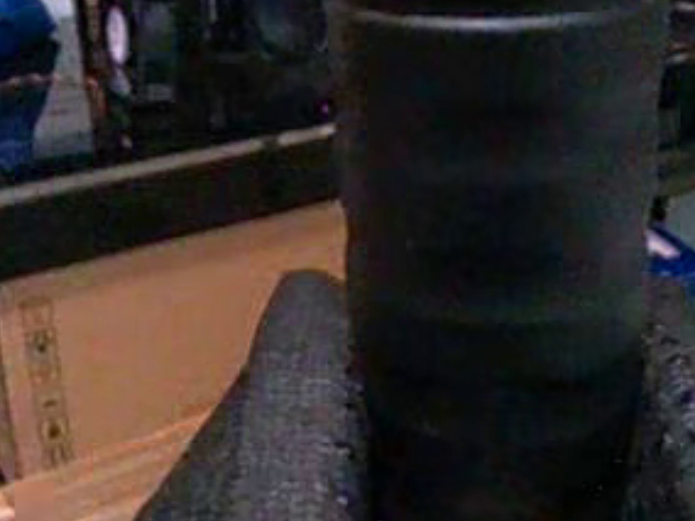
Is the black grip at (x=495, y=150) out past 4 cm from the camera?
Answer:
yes
